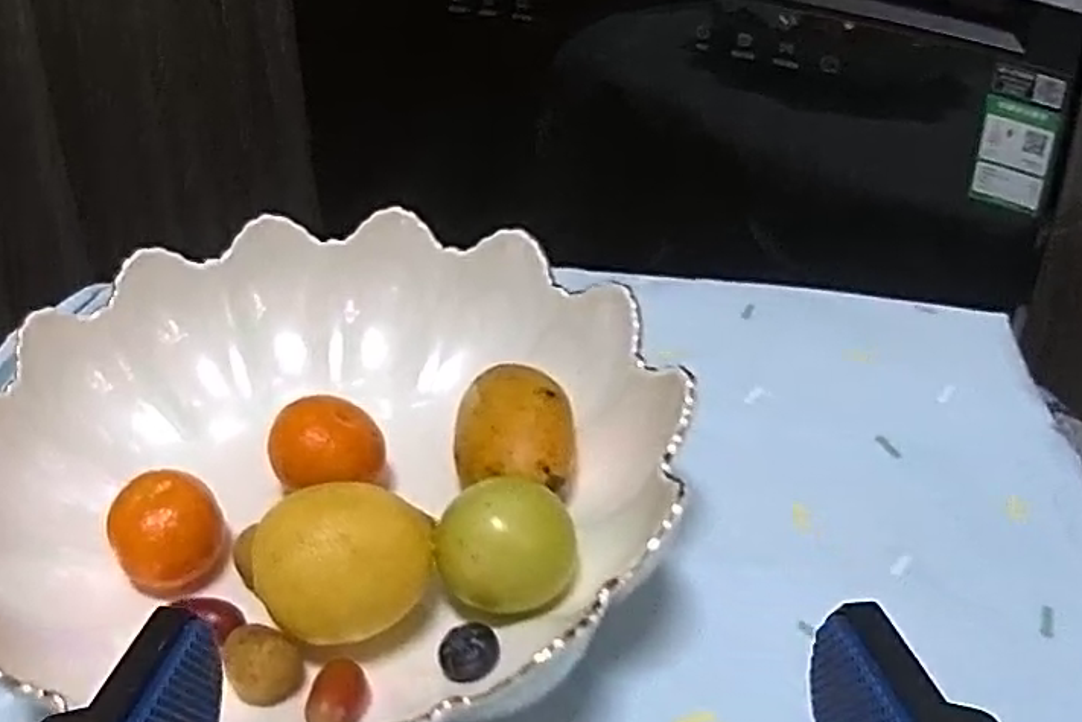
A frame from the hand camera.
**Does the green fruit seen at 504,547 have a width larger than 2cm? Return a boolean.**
true

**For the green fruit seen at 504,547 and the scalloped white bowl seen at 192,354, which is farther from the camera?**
the scalloped white bowl

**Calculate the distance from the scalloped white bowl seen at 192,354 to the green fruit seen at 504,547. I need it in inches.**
7.4in

